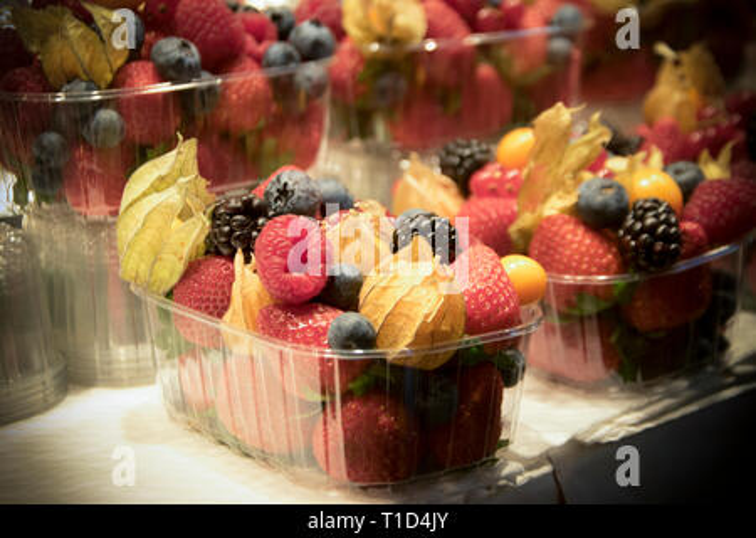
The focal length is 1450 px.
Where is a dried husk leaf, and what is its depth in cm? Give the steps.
Pixel: (555, 170)
Opposite edges: (516, 249), (597, 113)
Size in the image = √((597 − 516)² + (249 − 113)²) = 158 px
Real size ≈ 6.0 cm
Depth = focal length × real size / size in the image = 1450 × 6.0 / 158 = 55.1 cm
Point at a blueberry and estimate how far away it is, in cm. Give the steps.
Pixel: (293, 194)
Opposite edges: (266, 192), (320, 197)
Size in the image = √((320 − 266)² + (197 − 192)²) = 54 px
Real size ≈ 1.8 cm
Depth = focal length × real size / size in the image = 1450 × 1.8 / 54 = 48.3 cm
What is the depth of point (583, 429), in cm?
51.5
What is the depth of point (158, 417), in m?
0.519
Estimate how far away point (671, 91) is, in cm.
65.9
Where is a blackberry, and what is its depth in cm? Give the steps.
Pixel: (651, 236)
Opposite edges: (649, 269), (652, 199)
Size in the image = √((652 − 649)² + (269 − 199)²) = 70 px
Real size ≈ 2.5 cm
Depth = focal length × real size / size in the image = 1450 × 2.5 / 70 = 51.8 cm
